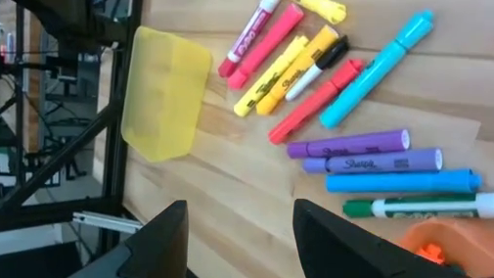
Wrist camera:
how far r the fingers from the green marker at (486,205)
(A) 32.8 centimeters (B) 21.3 centimeters (C) 77.8 centimeters (D) 50.5 centimeters
Answer: B
Still short of the green cap at (358,208) after the jaws advance 30 centimeters straight ahead?
(A) Yes (B) No
Answer: B
Left or right of the claw is the green cap at (358,208)?
(A) right (B) left
Answer: A
